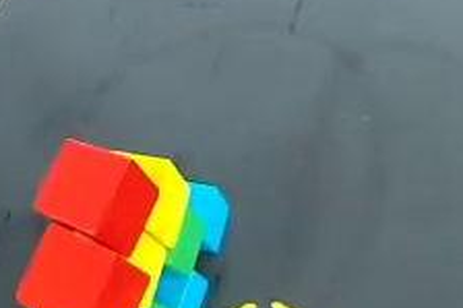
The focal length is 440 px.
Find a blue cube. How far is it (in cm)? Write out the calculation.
Location: (207, 197)
Opposite edges: (208, 185), (208, 253)
Size in pixels = 253 − 185 = 68 px
Physical size ≈ 3.9 cm
Depth = focal length × physical size / size in pixels = 440 × 3.9 / 68 = 25.2 cm
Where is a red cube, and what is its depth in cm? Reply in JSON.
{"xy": [98, 191], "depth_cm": 14.2}
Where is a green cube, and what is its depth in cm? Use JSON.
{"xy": [184, 253], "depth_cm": 20.2}
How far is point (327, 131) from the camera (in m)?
0.275
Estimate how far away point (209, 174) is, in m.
0.272
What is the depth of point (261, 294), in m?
0.231
